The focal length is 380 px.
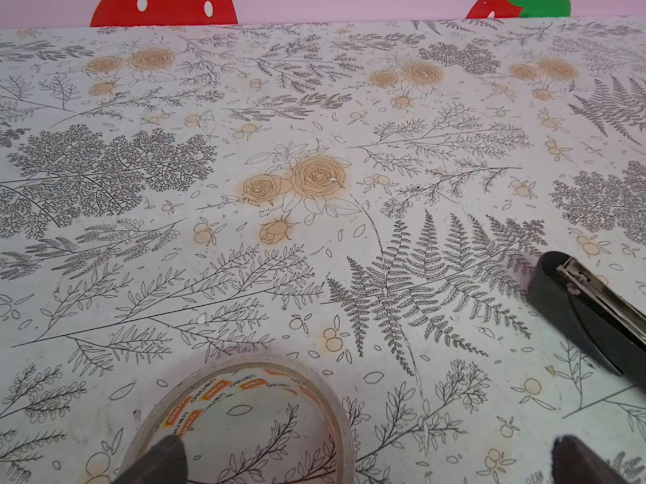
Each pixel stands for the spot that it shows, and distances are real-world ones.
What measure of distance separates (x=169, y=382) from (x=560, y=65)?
44.3cm

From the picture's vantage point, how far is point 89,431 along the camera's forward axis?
0.190m

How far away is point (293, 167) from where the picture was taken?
290 mm

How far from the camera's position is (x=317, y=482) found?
0.169 m

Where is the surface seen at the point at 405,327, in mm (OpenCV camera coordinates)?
(47, 46, 209)

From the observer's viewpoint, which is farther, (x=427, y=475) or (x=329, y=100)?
(x=329, y=100)

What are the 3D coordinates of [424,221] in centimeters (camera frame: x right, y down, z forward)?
(7.1, -1.3, 25.3)

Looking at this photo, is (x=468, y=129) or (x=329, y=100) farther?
(x=329, y=100)

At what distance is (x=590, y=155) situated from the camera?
0.286 meters

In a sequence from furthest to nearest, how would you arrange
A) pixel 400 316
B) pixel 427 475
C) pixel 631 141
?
pixel 631 141
pixel 400 316
pixel 427 475

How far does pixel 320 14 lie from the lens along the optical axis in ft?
1.507

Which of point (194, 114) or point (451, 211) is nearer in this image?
point (451, 211)

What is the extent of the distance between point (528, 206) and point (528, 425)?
0.145 metres

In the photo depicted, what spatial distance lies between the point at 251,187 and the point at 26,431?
6.65 inches

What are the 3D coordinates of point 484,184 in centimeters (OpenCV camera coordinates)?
(12.3, -4.0, 27.2)

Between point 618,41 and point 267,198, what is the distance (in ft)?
1.483

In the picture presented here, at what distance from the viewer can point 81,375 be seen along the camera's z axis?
0.678ft

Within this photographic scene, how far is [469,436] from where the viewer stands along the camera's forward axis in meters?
0.174

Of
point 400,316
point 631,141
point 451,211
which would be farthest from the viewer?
point 631,141

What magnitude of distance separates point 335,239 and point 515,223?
5.00 inches

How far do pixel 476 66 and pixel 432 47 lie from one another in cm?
5.5

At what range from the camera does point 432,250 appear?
239 millimetres

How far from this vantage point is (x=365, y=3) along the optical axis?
17.86 inches
